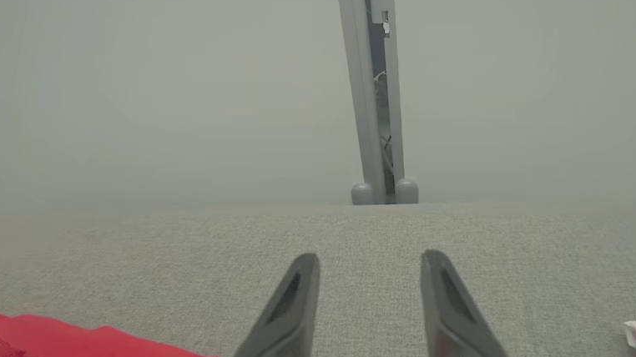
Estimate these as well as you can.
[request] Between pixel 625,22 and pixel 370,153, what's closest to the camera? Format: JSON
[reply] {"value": "pixel 625,22"}
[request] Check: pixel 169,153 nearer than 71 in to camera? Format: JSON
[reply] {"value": true}
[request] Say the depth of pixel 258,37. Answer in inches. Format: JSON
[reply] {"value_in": 25.1}
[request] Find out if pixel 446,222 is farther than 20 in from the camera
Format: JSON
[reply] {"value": false}
